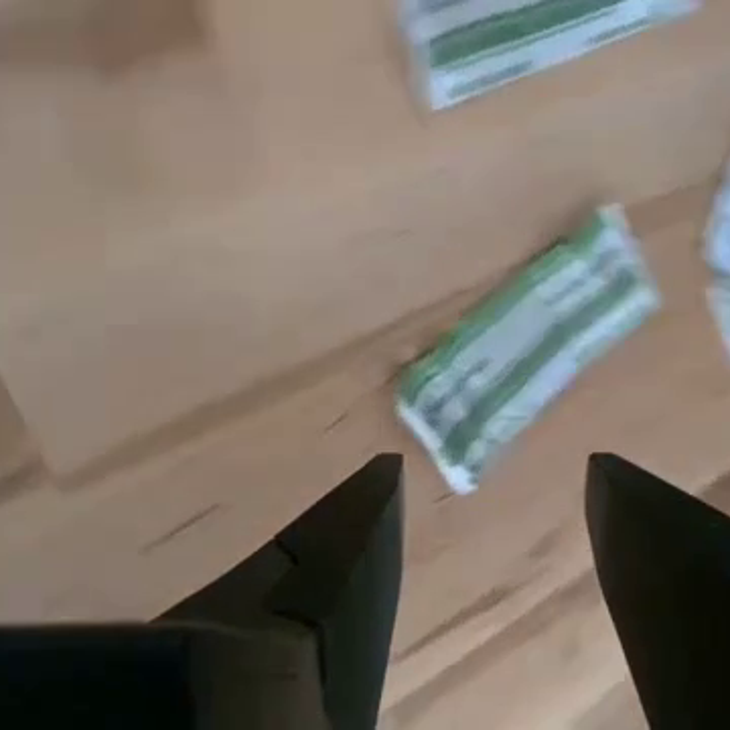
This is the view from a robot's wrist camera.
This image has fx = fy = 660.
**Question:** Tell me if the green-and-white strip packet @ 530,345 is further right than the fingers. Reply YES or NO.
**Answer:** YES

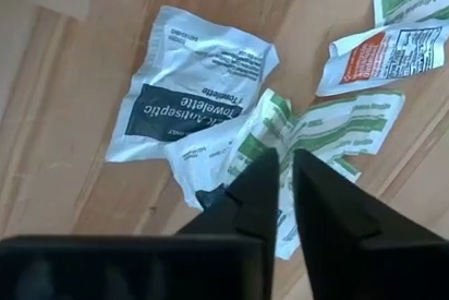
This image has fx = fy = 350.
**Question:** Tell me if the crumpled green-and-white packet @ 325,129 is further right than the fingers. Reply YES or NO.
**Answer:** YES

